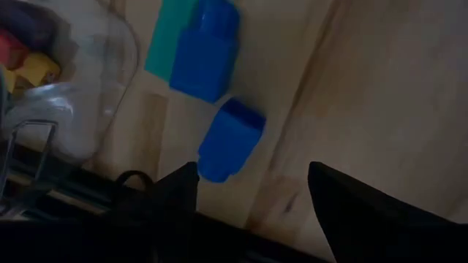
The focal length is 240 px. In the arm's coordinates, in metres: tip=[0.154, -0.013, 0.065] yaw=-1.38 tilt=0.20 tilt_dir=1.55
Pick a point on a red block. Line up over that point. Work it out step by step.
Red block: at (13, 50)
Where the gripper would land: (268, 128)
Gap right in the picture ≈ -0.186 m
Gap up in the picture ≈ 0.058 m
Picture right, in the arm's axes = (cos(yaw), sin(yaw)) = (cos(-1.38), sin(-1.38)) = (0.190, -0.982)
Picture up, in the arm's axes = (-sin(yaw), cos(yaw)) = (0.982, 0.190)
Move = gap right × picture right + gap up × picture up = -0.186 × (0.190, -0.982) + 0.058 × (0.982, 0.190) = (0.022, 0.194) m
New position = tip + move = (0.154, -0.013) + (0.022, 0.194) = (0.176, 0.181) m
Length of the move = √(0.022² + 0.194²) = 0.195 m
Already lined up (within 0.02 m)? 0.195 ≥ 0.02, so no
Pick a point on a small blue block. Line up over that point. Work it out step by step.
Small blue block: at (232, 136)
Where the gripper would land: (268, 128)
Gap right in the picture ≈ -0.021 m
Gap up in the picture ≈ 0.002 m
Picture right, in the arm's axes = (cos(yaw), sin(yaw)) = (cos(-1.38), sin(-1.38)) = (0.190, -0.982)
Picture up, in the arm's axes = (-sin(yaw), cos(yaw)) = (0.982, 0.190)
Move = gap right × picture right + gap up × picture up = -0.021 × (0.190, -0.982) + 0.002 × (0.982, 0.190) = (-0.002, 0.021) m
New position = tip + move = (0.154, -0.013) + (-0.002, 0.021) = (0.152, 0.008) m
Length of the move = √((-0.002)² + 0.021²) = 0.021 m
Already lined up (within 0.02 m)? 0.021 ≥ 0.02, so no
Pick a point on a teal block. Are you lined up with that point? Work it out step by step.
Teal block: at (176, 11)
Where the gripper would land: (268, 128)
Gap right in the picture ≈ -0.059 m
Gap up in the picture ≈ 0.081 m
Picture right, in the arm's axes = (cos(yaw), sin(yaw)) = (cos(-1.38), sin(-1.38)) = (0.190, -0.982)
Picture up, in the arm's axes = (-sin(yaw), cos(yaw)) = (0.982, 0.190)
Move = gap right × picture right + gap up × picture up = -0.059 × (0.190, -0.982) + 0.081 × (0.982, 0.190) = (0.068, 0.073) m
New position = tip + move = (0.154, -0.013) + (0.068, 0.073) = (0.222, 0.060) m
Length of the move = √(0.068² + 0.073²) = 0.100 m
Lined up (within 0.02 m)? 0.100 ≥ 0.02, so no
